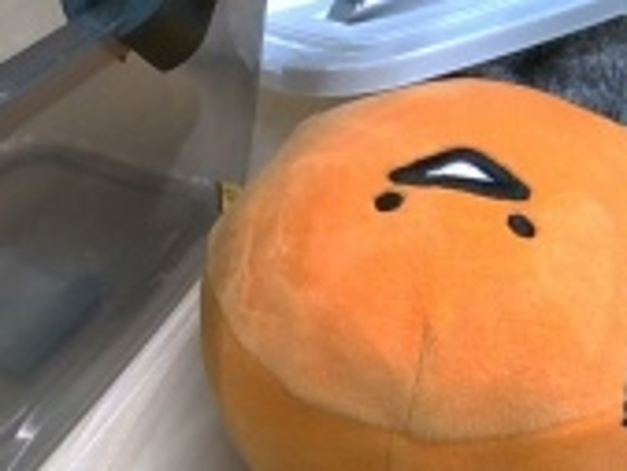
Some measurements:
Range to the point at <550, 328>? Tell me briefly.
The depth of the point at <550, 328> is 157 millimetres.
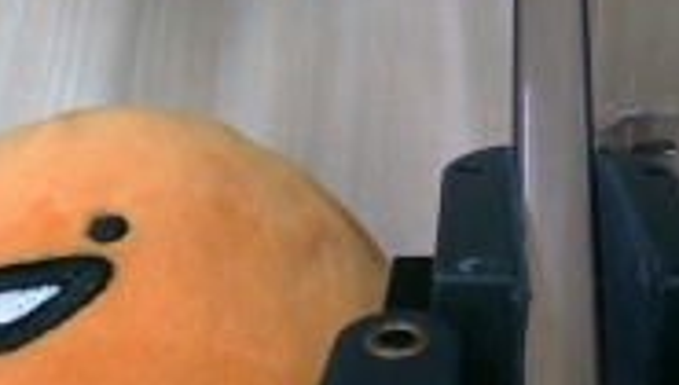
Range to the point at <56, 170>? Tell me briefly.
The depth of the point at <56, 170> is 142 millimetres.
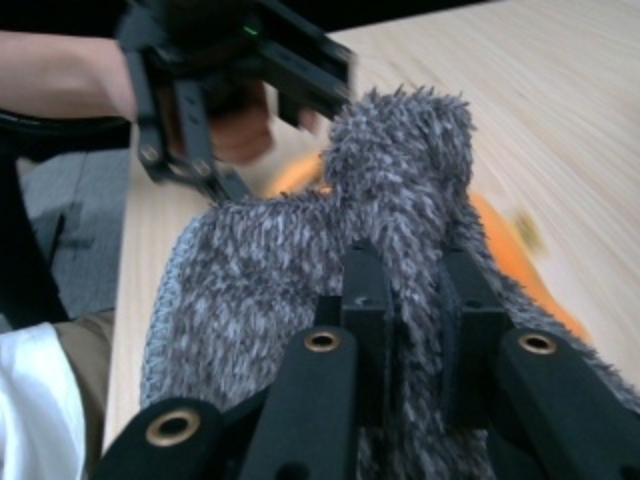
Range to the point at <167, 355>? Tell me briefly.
The depth of the point at <167, 355> is 95 millimetres.
